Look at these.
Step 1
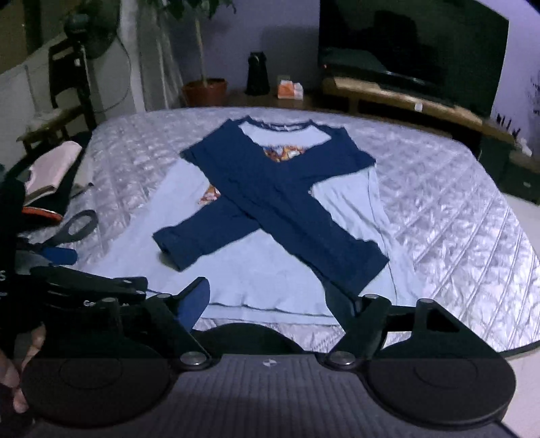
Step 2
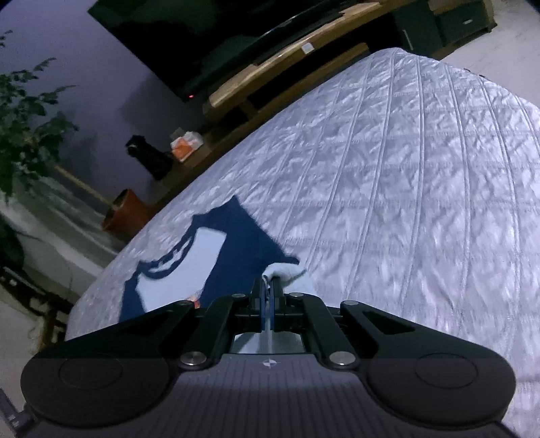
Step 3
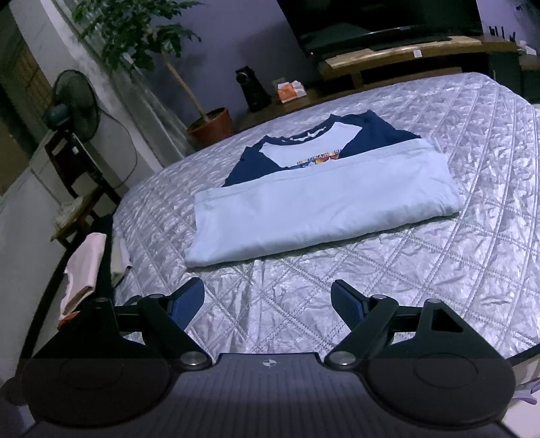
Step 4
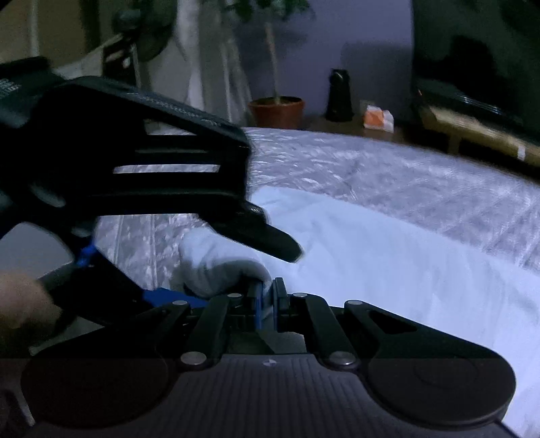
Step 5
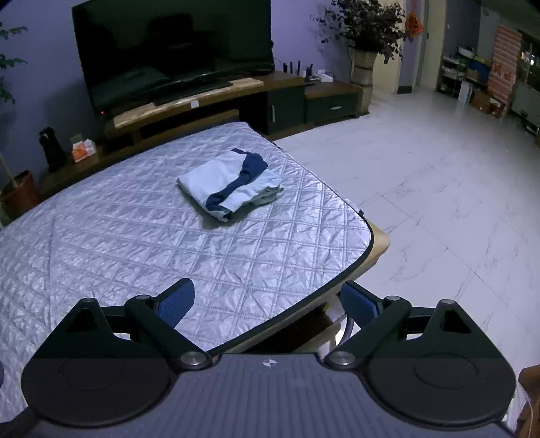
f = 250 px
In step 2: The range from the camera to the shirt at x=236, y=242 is twenty-nine centimetres.
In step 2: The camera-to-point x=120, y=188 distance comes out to one hundred seventeen centimetres.
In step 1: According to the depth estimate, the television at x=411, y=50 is seventy-nine centimetres from the camera.
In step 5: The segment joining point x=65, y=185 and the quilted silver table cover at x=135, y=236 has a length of eighty centimetres.
